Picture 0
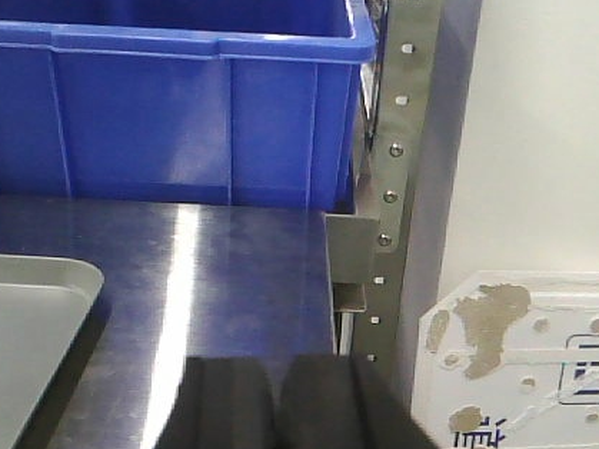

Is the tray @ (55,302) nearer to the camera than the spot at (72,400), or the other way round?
the spot at (72,400)

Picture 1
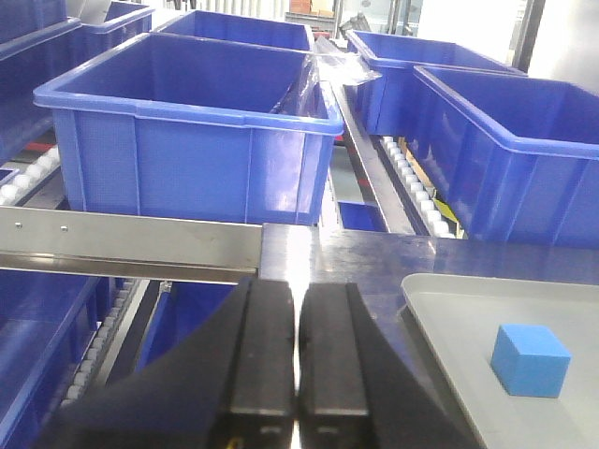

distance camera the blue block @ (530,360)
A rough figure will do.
approximately 0.31 metres

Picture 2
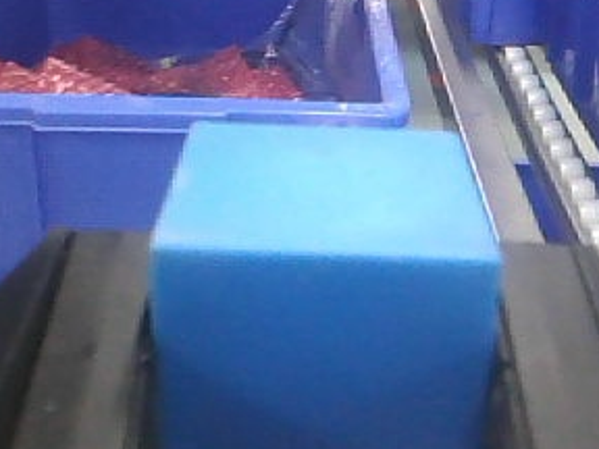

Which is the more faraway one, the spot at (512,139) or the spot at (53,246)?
the spot at (512,139)

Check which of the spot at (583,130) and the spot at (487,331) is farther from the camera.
the spot at (583,130)

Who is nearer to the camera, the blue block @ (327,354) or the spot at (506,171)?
the blue block @ (327,354)

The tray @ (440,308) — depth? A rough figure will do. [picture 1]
approximately 0.42 metres

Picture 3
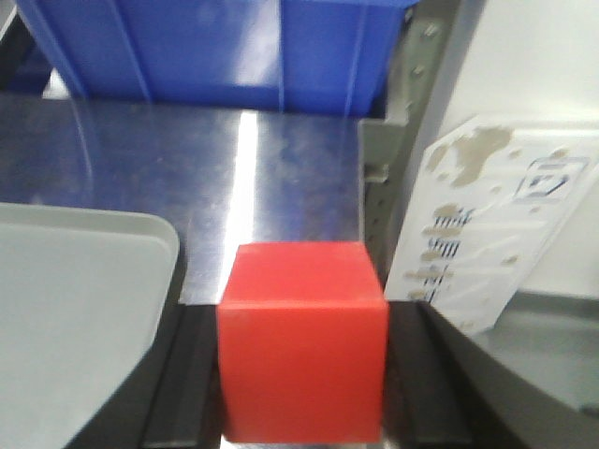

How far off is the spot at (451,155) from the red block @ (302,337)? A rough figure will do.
approximately 0.66 metres

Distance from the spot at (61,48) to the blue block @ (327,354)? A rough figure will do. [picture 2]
approximately 0.89 metres

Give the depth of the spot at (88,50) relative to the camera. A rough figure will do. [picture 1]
approximately 0.91 metres

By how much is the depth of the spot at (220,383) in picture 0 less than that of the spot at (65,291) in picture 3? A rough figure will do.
0.21 metres

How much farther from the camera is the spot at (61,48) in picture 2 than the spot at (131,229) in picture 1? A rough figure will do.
0.36 metres

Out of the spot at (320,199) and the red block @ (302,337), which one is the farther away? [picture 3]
the spot at (320,199)

